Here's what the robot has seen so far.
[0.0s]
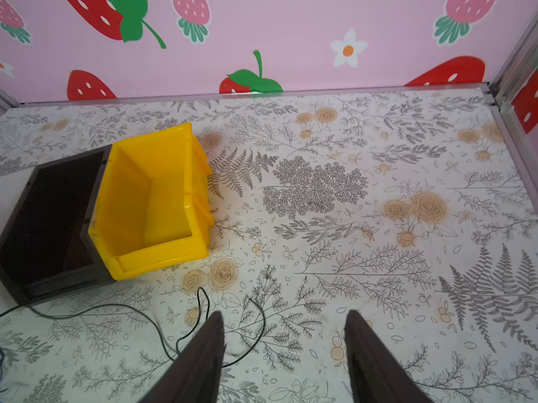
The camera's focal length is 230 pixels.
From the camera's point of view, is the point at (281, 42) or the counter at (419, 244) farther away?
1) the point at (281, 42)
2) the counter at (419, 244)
1
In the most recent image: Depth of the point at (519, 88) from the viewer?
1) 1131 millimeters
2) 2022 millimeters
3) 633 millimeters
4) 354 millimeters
4
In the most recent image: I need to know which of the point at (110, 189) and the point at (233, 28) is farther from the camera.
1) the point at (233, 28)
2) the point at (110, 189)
1
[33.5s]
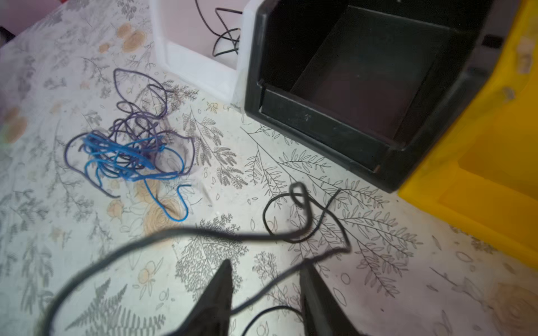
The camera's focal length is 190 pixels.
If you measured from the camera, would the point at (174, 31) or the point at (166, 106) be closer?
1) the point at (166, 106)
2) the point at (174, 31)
2
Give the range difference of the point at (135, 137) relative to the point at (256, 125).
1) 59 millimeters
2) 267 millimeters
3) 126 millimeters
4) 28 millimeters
4
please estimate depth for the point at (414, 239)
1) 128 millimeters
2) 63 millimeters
1
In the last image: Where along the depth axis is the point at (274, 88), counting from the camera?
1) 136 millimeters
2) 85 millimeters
1
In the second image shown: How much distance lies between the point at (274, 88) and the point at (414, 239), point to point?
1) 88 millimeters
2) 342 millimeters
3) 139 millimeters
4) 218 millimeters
3
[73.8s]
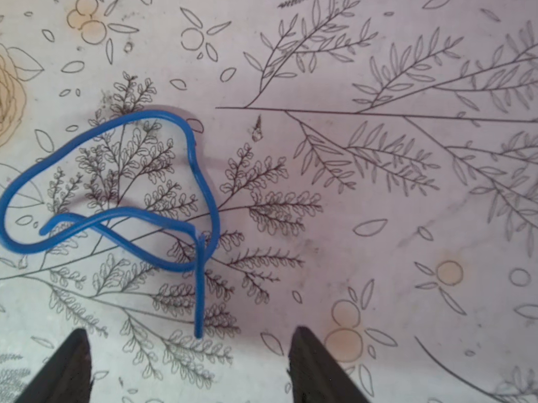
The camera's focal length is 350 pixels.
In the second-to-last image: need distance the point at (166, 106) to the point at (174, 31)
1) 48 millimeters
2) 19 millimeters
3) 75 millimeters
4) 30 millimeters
3
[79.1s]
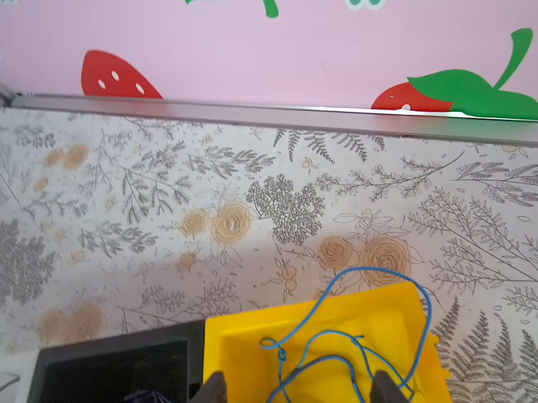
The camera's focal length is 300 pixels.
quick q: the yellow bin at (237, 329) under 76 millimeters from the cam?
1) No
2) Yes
1
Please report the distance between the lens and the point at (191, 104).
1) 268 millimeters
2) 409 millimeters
2
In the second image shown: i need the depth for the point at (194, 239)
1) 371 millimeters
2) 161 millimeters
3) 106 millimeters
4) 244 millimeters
2
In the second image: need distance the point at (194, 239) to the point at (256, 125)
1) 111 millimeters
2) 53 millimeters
1
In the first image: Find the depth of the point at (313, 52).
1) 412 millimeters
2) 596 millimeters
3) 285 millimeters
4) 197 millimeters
1
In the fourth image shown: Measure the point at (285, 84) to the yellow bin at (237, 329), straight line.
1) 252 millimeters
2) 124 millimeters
1
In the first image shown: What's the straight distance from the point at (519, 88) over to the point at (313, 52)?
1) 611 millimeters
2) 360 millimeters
2
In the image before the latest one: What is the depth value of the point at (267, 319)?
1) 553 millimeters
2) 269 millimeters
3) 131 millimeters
3
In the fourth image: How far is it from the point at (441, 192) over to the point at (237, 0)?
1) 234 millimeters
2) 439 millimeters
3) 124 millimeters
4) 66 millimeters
1
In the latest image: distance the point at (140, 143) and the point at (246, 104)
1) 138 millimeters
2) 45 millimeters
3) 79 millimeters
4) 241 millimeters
1
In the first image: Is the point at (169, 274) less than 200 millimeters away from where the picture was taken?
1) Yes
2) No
2
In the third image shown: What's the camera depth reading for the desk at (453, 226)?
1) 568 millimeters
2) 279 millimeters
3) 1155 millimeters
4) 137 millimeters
4
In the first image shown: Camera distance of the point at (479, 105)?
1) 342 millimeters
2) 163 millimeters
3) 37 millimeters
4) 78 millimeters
1
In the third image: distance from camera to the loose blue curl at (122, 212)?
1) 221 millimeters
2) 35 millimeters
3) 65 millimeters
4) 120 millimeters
4
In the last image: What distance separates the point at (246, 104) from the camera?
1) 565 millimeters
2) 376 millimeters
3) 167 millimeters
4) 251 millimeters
2
